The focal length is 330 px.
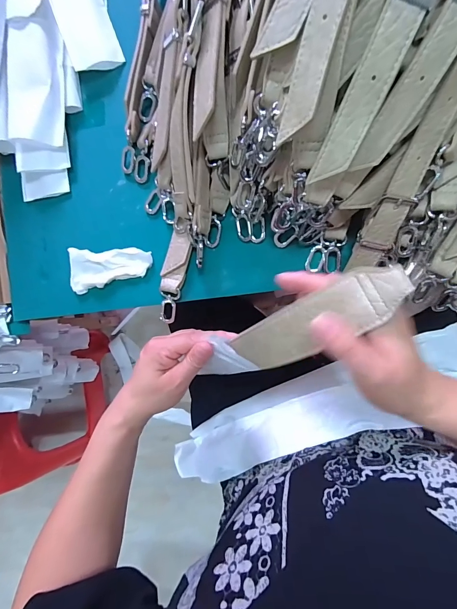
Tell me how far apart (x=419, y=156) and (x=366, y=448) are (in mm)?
229

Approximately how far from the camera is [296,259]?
1.134 ft

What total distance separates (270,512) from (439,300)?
0.839 feet

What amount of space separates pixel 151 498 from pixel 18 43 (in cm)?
115.2

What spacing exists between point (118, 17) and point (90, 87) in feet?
0.30

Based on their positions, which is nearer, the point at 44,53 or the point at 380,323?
the point at 380,323

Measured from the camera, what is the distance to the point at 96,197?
38.7 cm

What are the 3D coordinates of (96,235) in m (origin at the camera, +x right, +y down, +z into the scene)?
(-0.154, -0.080, 0.385)

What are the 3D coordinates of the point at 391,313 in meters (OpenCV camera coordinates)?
(0.104, 0.006, 0.211)

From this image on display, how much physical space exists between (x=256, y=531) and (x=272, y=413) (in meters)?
0.19

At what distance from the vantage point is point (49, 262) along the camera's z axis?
387 mm

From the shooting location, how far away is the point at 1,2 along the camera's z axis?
0.36 metres

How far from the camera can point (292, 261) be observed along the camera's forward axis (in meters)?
0.35

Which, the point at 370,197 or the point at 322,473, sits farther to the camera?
the point at 370,197

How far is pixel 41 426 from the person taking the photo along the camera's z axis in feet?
4.06

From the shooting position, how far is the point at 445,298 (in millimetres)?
329

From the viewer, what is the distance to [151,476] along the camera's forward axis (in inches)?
42.86

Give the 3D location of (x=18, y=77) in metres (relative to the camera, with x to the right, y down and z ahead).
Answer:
(-0.233, -0.252, 0.366)

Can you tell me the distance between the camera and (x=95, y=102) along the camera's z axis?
0.39 m

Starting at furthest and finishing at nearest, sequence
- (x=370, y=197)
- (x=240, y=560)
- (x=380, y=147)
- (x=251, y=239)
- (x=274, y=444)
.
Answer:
(x=274, y=444) > (x=251, y=239) > (x=370, y=197) > (x=380, y=147) > (x=240, y=560)

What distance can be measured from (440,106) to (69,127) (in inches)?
14.90

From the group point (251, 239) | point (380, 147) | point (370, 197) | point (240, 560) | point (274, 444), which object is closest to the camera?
point (240, 560)

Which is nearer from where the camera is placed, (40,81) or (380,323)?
(380,323)
